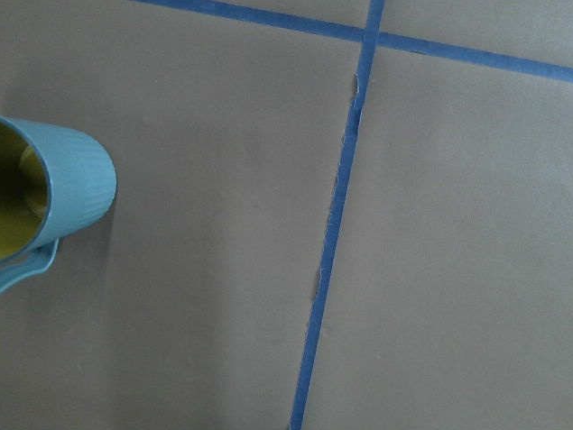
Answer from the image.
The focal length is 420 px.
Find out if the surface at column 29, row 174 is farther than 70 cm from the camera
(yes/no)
No.

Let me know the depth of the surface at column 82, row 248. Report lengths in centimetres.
Approx. 32.7 cm.

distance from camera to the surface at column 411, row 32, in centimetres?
Approx. 30.6 cm.

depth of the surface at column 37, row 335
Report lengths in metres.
Approx. 0.337 m.

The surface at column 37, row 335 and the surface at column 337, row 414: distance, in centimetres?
Approx. 25.4 cm.

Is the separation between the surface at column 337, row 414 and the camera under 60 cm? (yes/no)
Yes.

